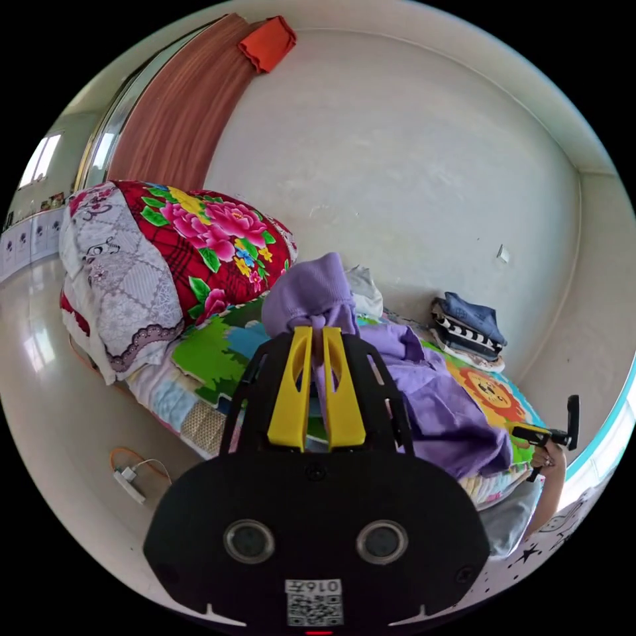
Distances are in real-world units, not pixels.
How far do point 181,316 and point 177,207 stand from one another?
47.8 centimetres

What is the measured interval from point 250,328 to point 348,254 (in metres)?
0.974

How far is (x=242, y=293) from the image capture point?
615 mm

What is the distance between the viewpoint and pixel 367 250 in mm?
1236

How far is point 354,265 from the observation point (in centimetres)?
128.7

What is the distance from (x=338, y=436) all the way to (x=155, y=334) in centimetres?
42.8

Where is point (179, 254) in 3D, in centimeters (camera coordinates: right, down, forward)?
(-37.5, -18.3, 39.0)

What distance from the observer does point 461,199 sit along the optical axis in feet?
3.096

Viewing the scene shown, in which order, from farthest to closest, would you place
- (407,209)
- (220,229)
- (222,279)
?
(407,209) → (220,229) → (222,279)

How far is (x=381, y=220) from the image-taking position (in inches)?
44.86

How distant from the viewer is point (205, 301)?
43.2 cm

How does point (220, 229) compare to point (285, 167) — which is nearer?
point (220, 229)

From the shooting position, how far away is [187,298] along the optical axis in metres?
0.378

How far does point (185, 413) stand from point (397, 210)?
1483 millimetres

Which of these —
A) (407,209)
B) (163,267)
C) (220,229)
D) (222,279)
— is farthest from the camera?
(407,209)

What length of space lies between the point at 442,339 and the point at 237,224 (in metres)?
1.312

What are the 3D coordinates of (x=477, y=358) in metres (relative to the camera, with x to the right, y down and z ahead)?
(0.958, 0.212, 0.908)

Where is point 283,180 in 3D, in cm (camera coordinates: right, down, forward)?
(-28.2, -106.1, 112.8)

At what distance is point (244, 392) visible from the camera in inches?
2.99

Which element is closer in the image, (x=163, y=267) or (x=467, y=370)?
(x=163, y=267)

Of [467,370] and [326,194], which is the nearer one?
[467,370]

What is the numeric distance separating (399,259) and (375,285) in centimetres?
25.6

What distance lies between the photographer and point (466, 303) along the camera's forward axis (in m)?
1.073
